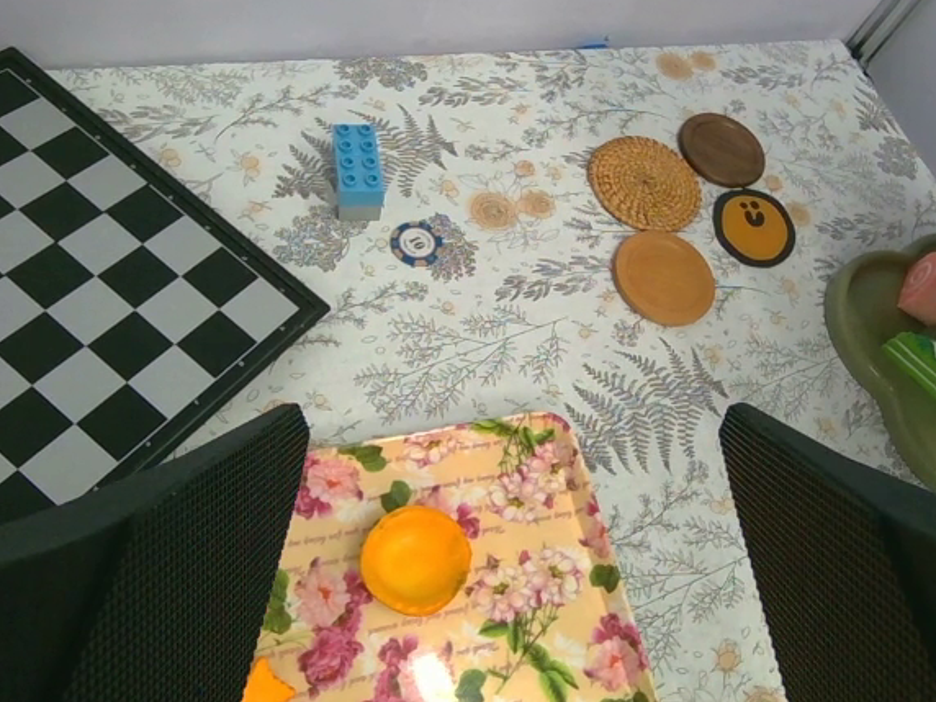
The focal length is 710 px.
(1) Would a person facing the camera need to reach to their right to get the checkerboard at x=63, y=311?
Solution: yes
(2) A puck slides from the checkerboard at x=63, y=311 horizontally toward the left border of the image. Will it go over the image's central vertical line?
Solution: no
